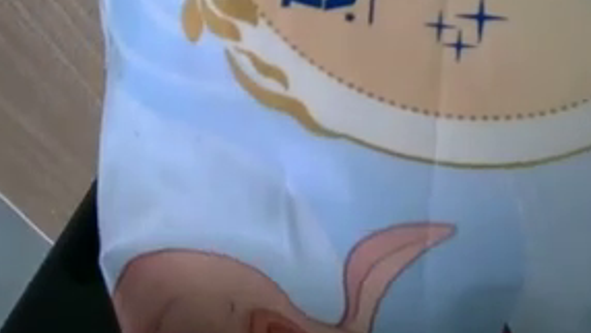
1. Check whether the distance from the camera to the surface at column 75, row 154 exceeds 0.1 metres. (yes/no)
yes
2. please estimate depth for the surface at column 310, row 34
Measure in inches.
about 2.5 inches
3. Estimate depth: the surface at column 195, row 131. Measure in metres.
about 0.069 metres
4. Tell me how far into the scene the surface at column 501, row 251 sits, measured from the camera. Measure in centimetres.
about 6.9 centimetres
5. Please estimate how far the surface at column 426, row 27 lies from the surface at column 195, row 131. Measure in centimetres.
about 2.5 centimetres
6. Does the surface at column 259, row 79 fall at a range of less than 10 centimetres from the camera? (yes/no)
yes
